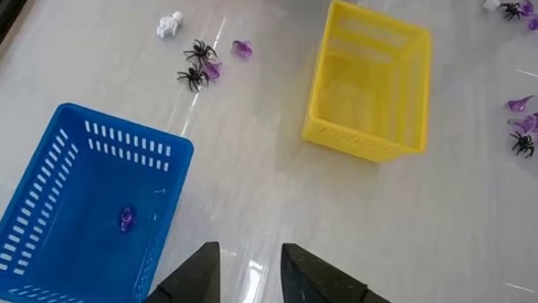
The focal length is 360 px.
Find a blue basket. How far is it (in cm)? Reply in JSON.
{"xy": [65, 265], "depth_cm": 29.8}
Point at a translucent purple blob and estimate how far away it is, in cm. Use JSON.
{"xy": [242, 46], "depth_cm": 39.7}
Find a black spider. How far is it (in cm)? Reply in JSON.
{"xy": [524, 140], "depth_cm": 41.9}
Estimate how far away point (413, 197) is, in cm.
37.3
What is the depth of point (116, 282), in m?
0.300
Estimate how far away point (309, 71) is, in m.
0.404
